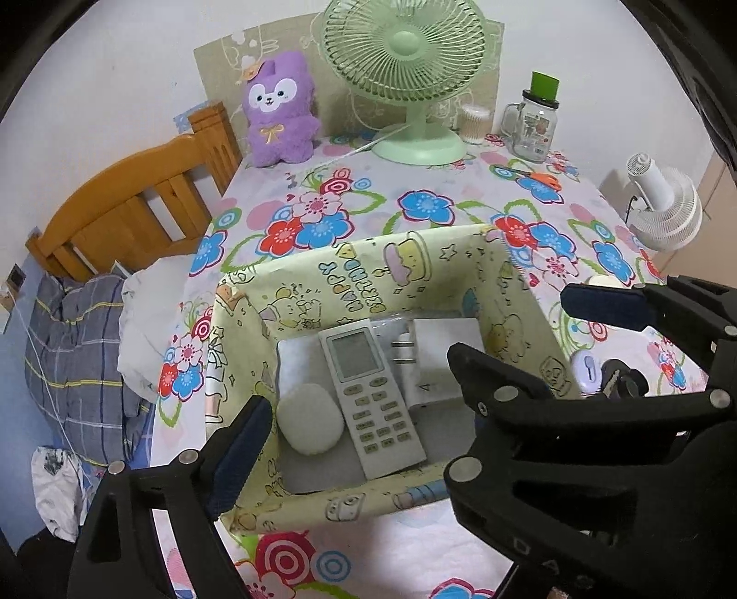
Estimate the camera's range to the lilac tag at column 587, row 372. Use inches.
Roughly 8.1 inches.
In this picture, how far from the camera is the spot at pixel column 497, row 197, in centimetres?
Roughly 35.0 centimetres.
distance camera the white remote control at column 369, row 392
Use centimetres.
Roughly 19.7 centimetres.
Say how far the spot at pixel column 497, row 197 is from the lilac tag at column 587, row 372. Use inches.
Roughly 10.6 inches.
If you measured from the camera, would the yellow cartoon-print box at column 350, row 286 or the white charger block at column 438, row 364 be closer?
The white charger block.
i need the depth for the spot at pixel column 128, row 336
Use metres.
Roughly 0.346 metres.
